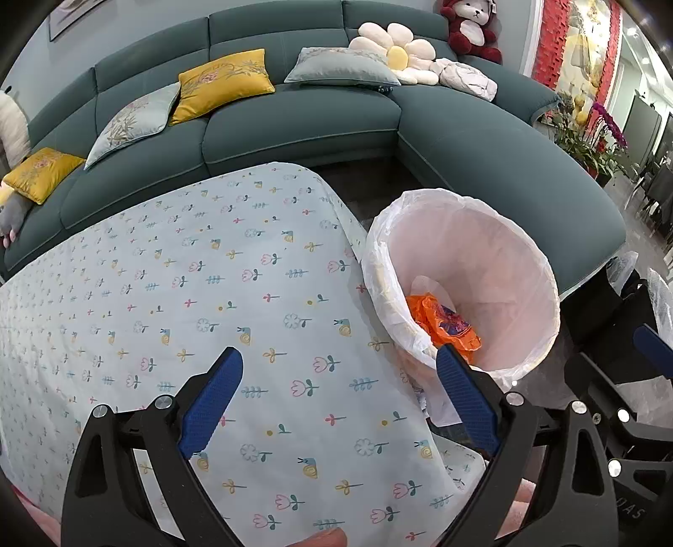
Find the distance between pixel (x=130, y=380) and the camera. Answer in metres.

0.199

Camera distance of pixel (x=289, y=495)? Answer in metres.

0.152

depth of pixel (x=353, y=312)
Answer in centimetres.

25.2

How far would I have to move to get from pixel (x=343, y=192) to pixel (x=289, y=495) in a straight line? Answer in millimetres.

1057

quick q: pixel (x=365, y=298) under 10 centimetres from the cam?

nope

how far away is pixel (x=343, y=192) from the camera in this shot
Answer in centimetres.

106.5

